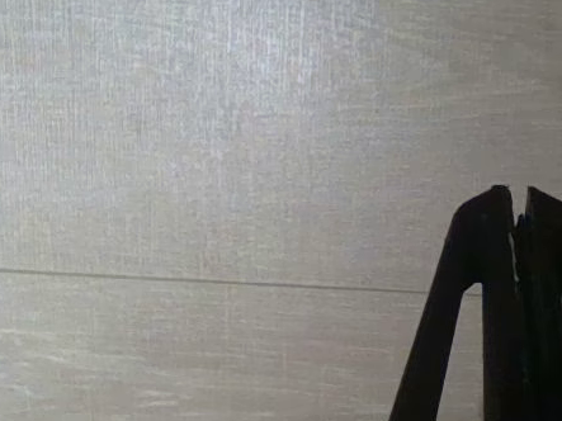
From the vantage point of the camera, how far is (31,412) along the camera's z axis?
0.606 m

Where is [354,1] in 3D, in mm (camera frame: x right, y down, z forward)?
(46, -124, 496)

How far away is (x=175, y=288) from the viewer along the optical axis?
1.843ft

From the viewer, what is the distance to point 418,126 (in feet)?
1.656

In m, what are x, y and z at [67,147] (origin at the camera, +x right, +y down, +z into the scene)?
(-0.128, -0.039, 0.554)

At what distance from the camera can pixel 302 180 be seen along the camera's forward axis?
1.730 ft

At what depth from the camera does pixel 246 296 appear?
55.3cm

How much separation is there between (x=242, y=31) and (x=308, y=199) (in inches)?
4.28

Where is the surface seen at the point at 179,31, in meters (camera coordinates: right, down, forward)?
(-0.057, -0.107, 0.523)

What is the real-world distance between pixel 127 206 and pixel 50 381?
13.9 cm

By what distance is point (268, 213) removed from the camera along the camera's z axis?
1.761 feet

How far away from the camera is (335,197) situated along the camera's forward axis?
52.5cm

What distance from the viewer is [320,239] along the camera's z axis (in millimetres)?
534

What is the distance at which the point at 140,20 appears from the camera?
526 mm

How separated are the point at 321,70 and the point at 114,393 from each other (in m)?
0.262

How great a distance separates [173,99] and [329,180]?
0.350 feet
